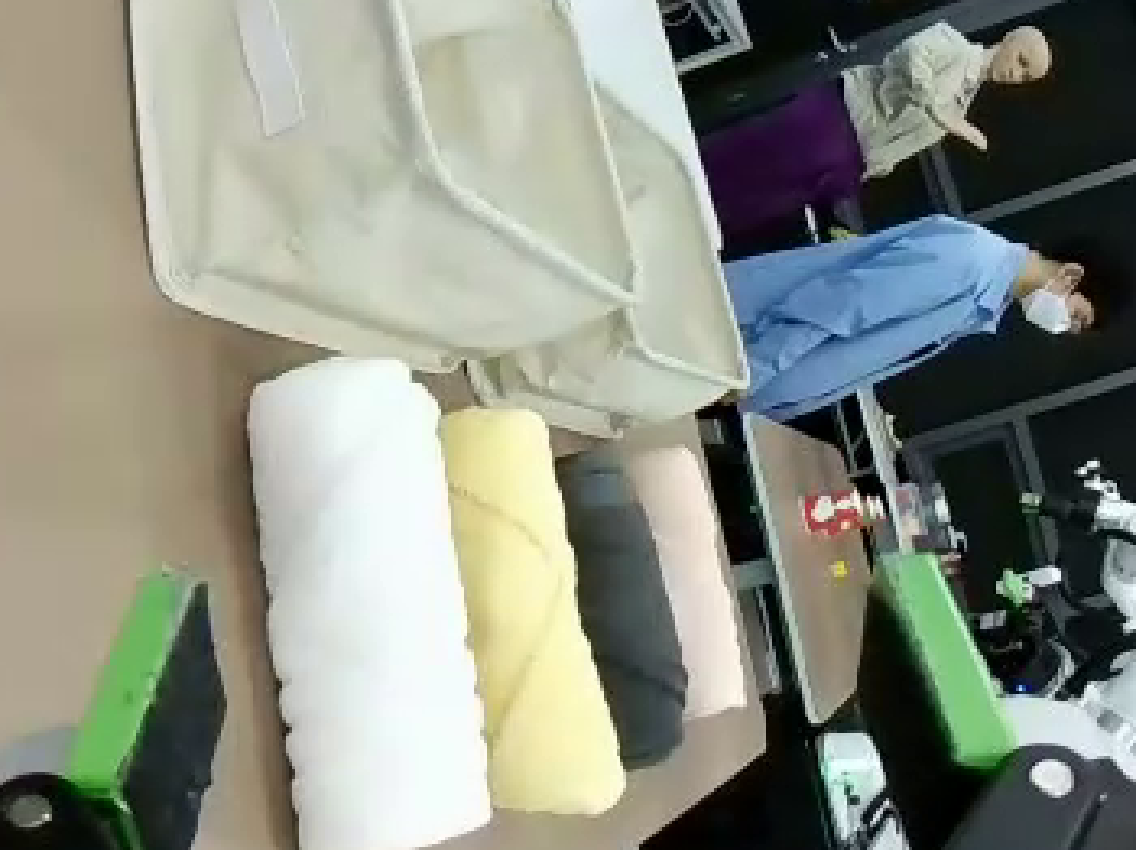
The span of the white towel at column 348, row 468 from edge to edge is 8.3 centimetres.
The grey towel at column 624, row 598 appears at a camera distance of 72.6 centimetres.
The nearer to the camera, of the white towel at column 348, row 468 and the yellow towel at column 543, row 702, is the white towel.
